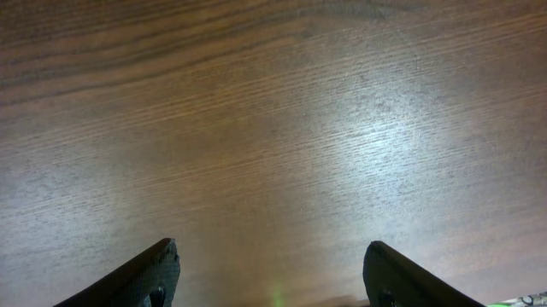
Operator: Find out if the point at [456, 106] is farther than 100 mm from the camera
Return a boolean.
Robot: True
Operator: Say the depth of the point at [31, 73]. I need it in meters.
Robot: 0.153 m
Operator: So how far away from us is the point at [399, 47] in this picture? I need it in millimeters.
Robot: 167 mm
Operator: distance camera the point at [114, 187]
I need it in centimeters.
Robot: 19.9 cm
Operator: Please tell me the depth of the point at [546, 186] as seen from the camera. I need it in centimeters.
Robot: 24.6 cm
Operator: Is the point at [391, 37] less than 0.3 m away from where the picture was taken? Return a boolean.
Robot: True
